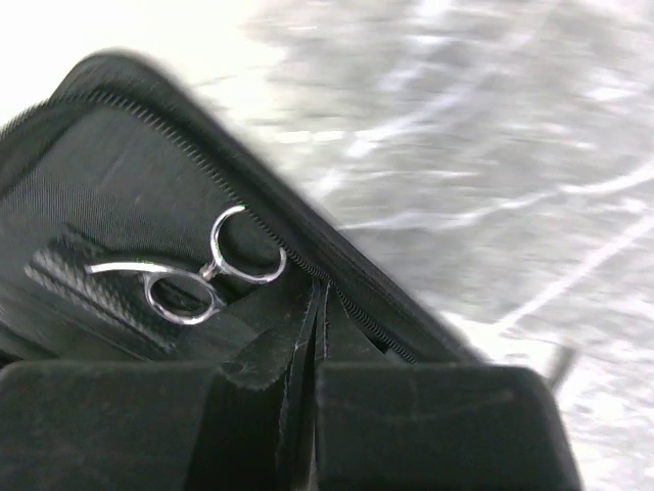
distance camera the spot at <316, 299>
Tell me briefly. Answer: Maybe 12.5 centimetres.
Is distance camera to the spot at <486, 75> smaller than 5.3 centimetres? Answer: no
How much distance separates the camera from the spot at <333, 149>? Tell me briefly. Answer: Somewhere near 13.0 centimetres.
